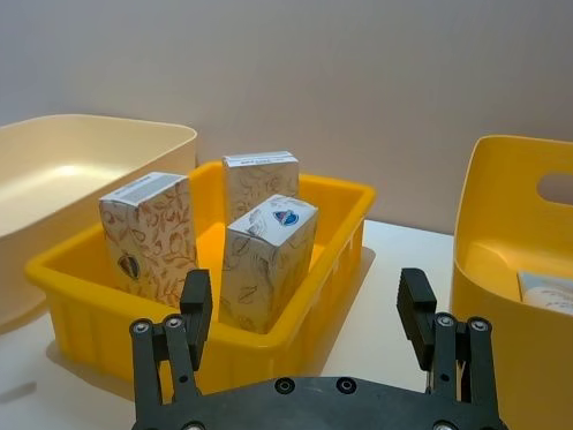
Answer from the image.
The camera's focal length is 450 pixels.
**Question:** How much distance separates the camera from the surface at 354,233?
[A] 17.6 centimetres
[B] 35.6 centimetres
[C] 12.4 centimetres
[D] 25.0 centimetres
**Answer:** B

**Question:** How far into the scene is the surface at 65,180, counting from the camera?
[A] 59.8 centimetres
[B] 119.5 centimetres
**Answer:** A

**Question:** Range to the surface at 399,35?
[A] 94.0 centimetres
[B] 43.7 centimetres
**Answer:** B

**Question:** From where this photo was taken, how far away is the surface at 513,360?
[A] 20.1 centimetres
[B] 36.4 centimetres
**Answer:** A

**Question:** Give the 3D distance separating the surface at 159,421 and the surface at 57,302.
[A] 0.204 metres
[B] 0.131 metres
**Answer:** A

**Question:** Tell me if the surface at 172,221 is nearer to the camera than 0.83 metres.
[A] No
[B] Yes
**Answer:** B

